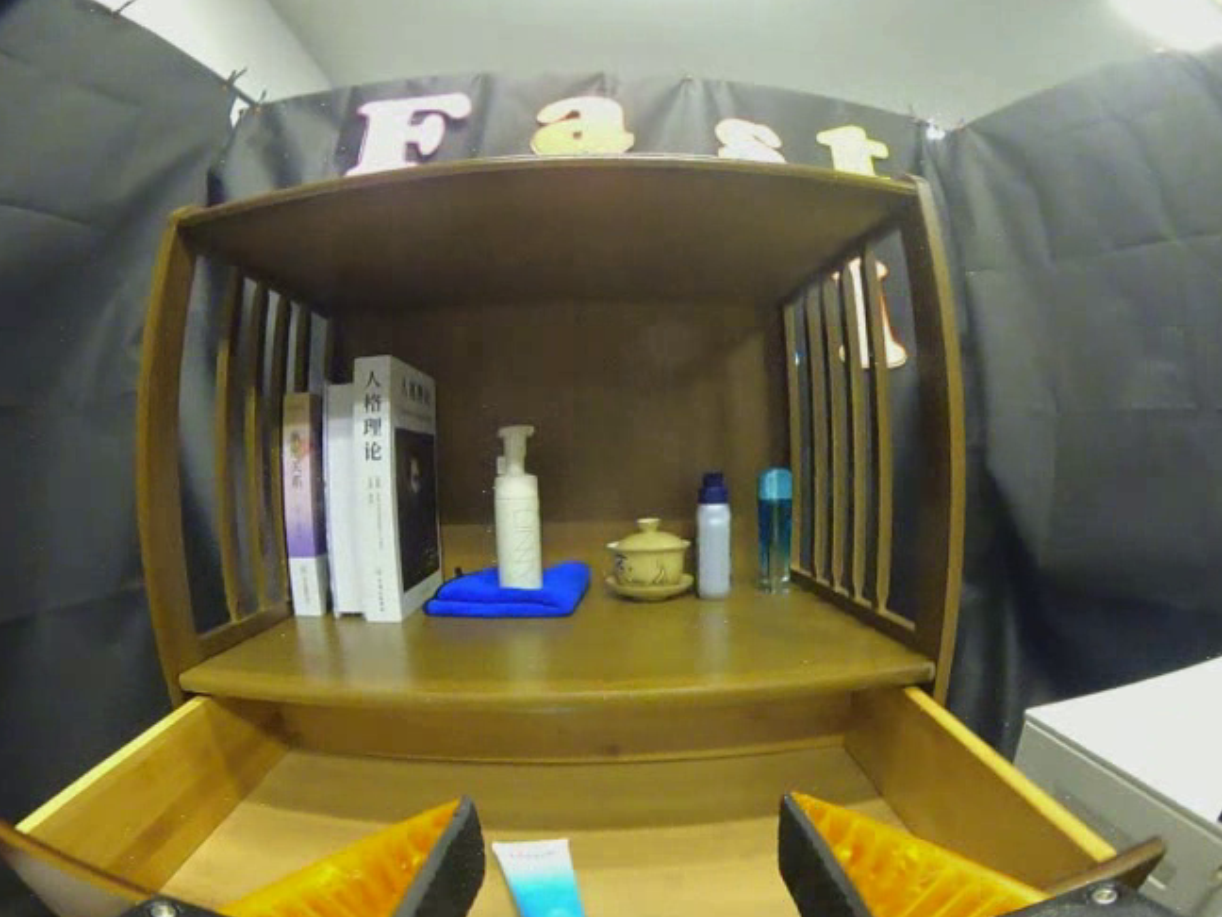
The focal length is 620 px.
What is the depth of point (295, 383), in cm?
53.2
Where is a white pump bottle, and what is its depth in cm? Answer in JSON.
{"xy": [515, 487], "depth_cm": 58.2}
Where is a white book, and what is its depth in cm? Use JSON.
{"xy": [398, 576], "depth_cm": 52.6}
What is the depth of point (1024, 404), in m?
0.986
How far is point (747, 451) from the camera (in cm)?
69.3
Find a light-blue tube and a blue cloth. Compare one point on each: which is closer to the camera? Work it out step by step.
Light-blue tube: at (540, 878), depth ~ 29.2 cm
Blue cloth: at (474, 595), depth ~ 55.5 cm
Compare the depths: 29.2 < 55.5
Answer: light-blue tube
